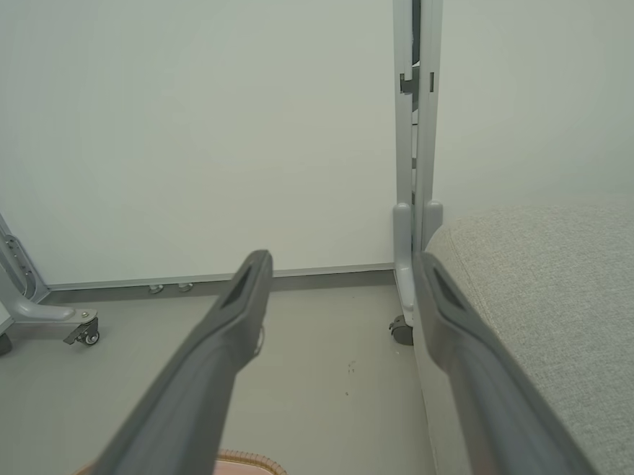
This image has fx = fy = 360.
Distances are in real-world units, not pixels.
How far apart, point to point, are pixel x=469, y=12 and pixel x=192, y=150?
58.6 centimeters.
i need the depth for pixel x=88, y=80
68.7 centimeters.
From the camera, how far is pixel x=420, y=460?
52.7 centimeters.
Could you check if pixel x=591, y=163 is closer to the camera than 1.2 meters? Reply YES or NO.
YES.
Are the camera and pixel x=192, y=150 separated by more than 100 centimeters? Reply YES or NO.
NO.
